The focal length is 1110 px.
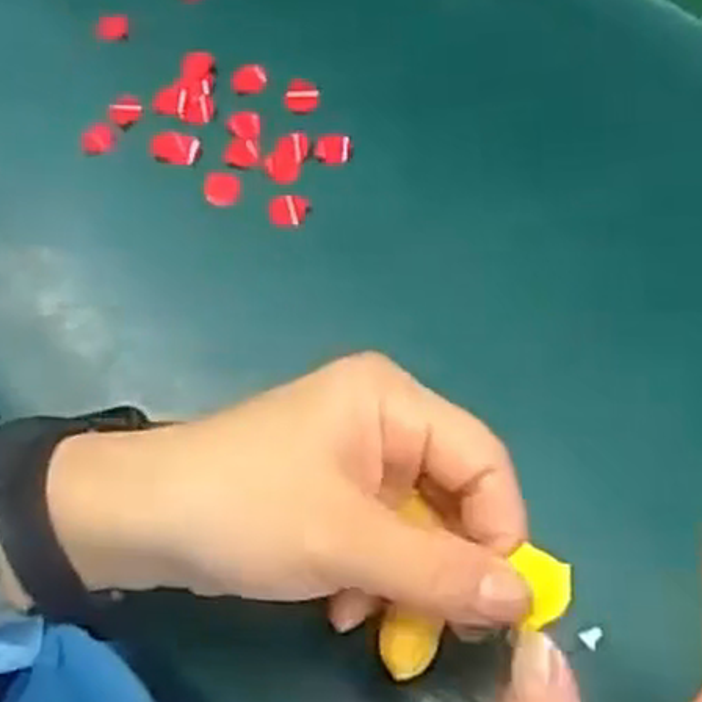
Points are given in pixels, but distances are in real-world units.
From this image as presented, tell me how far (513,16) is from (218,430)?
270 millimetres

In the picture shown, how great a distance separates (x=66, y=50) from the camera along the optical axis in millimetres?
534

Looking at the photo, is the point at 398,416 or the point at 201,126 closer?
the point at 398,416

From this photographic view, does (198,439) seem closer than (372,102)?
Yes

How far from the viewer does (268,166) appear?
1.654 ft

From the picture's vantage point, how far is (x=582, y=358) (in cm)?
46.1

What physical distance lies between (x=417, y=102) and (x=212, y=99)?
0.322 ft

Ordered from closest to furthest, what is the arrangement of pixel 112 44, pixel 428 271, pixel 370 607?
pixel 370 607, pixel 428 271, pixel 112 44

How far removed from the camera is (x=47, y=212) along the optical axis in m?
0.501

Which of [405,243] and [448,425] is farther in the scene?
[405,243]

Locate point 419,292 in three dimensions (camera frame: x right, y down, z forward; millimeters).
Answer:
(28, -26, 479)

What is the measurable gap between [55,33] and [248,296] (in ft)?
0.584

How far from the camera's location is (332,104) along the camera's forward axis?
1.667 ft

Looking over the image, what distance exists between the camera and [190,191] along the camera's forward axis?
50.1 centimetres

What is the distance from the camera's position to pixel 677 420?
447 millimetres

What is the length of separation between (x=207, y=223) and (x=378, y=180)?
79 millimetres

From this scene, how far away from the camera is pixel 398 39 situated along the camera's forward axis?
0.511 m

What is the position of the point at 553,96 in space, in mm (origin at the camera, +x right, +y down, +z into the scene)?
(88, -112, 491)

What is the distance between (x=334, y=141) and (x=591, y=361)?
146 millimetres

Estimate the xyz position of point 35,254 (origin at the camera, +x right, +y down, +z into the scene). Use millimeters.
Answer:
(-146, -44, 499)

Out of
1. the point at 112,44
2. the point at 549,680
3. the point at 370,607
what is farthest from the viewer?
the point at 112,44

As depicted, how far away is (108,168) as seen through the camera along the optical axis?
19.95 inches

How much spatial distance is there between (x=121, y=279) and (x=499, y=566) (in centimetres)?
24.2
